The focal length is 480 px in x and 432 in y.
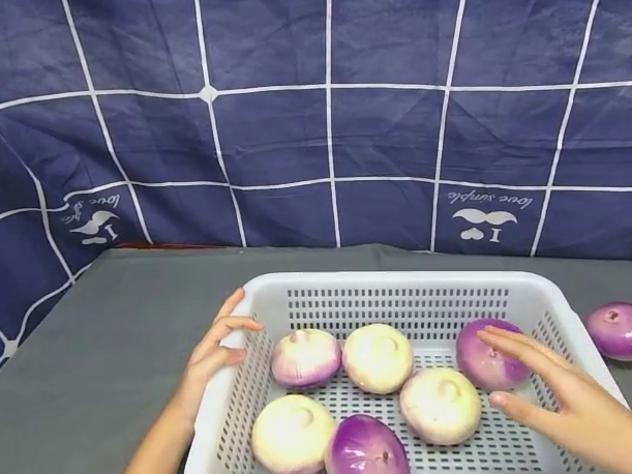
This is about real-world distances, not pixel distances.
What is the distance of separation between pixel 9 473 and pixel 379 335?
14.94 inches

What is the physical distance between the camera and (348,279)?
0.547 m

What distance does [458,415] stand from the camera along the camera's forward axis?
0.448 metres

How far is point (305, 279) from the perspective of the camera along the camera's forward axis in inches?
21.57

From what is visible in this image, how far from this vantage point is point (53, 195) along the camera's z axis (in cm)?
63.6

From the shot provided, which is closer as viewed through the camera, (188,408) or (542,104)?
(188,408)

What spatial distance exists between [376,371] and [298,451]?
11.2 centimetres

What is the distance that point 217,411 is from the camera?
417 mm

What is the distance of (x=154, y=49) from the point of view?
551mm

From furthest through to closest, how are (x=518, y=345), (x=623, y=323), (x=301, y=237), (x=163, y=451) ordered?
(x=301, y=237) > (x=623, y=323) > (x=163, y=451) > (x=518, y=345)

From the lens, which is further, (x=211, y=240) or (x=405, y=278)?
(x=211, y=240)

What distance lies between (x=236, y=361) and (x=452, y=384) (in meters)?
0.204

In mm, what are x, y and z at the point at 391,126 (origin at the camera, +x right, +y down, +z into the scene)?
(101, -164, 620)

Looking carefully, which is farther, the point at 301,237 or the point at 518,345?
the point at 301,237

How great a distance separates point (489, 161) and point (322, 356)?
35.7cm

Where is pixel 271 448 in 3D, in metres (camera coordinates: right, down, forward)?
(-0.038, 0.203, 0.437)

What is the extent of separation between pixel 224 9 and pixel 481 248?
0.518 metres

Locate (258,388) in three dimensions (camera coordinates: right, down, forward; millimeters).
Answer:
(-58, 169, 503)

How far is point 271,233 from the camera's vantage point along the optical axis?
75.8 cm

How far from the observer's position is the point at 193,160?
0.665m

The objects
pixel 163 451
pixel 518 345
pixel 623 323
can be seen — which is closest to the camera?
pixel 518 345

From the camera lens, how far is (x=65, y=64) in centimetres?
57.7

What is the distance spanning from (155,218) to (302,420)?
17.56 inches
